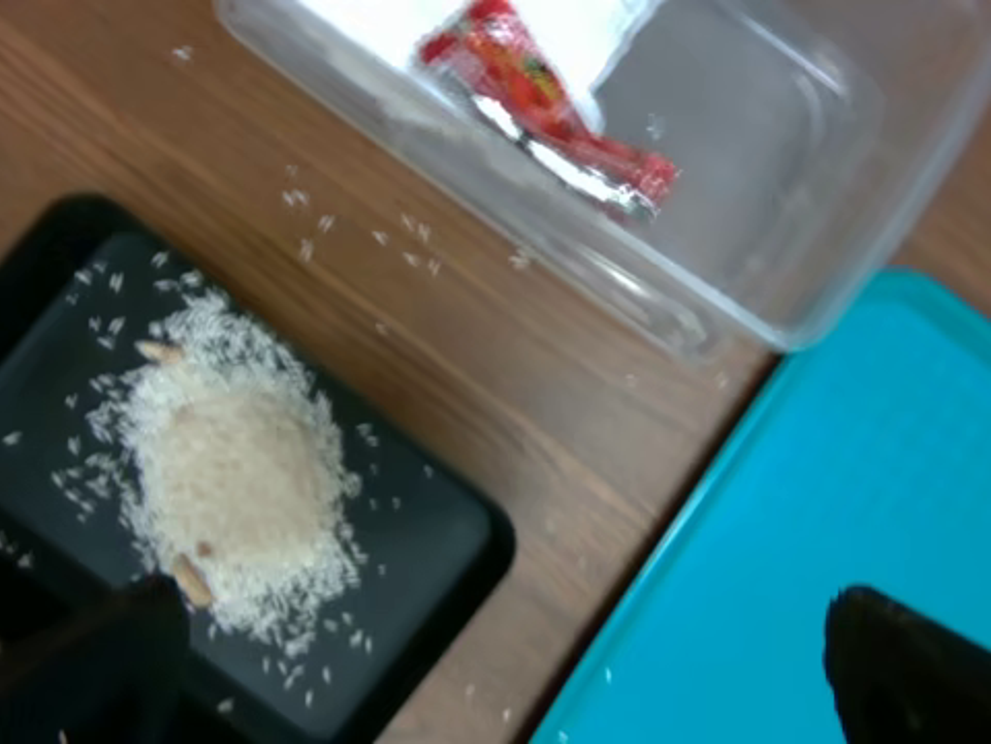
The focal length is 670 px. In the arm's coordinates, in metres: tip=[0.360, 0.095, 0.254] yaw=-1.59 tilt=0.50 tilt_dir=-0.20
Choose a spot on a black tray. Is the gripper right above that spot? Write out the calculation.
Black tray: at (15, 358)
Spot straight below the gripper: (459, 457)
Gap right in the picture: about -0.224 m
Gap up in the picture: about 0.048 m
Picture right, in the arm's axes = (cos(yaw), sin(yaw)) = (cos(-1.59), sin(-1.59)) = (-0.019, -1.000)
Picture up, in the arm's axes = (-sin(yaw), cos(yaw)) = (1.000, -0.019)
Move = gap right * picture right + gap up * picture up = -0.224 * (-0.019, -1.000) + 0.048 * (1.000, -0.019) = (0.052, 0.223) m
Target = tip + move = (0.360, 0.095) + (0.052, 0.223) = (0.412, 0.318) m
Distance to move = sqrt(0.052^2 + 0.223^2) = 0.229 m
Lined up (within 0.02 m)? 0.229 >= 0.02, so no
